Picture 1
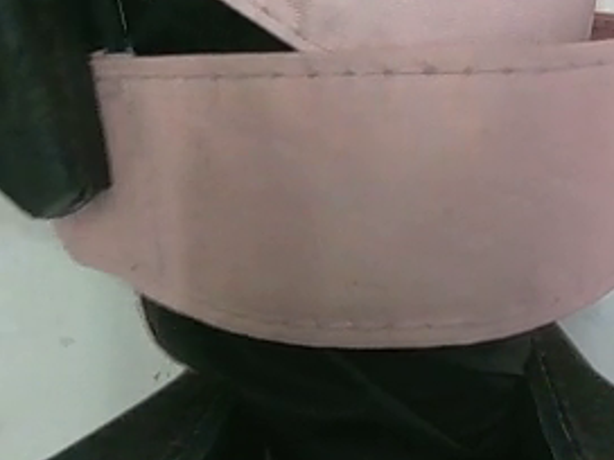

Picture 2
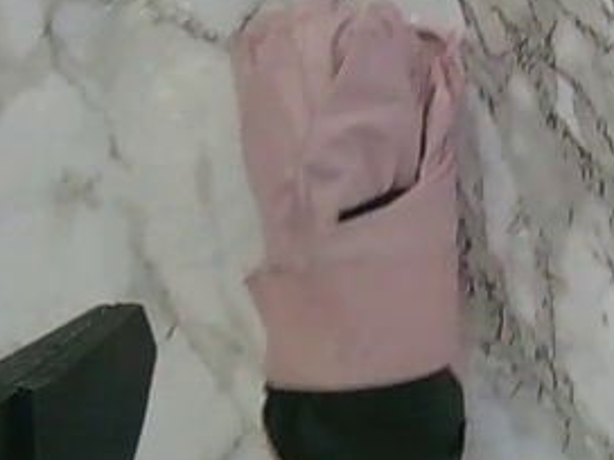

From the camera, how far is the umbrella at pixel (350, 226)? approx. 21.7 centimetres
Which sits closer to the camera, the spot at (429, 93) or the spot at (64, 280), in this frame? the spot at (429, 93)
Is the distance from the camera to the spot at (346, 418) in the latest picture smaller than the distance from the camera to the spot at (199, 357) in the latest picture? yes
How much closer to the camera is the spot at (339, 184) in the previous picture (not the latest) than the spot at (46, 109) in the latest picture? 20.7 centimetres
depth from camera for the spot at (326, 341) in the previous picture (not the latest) approx. 9.2 centimetres
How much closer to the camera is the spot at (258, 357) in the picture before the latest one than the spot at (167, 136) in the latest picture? 18.9 centimetres
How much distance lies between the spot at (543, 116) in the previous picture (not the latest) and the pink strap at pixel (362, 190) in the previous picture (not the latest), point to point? approx. 2.0 centimetres
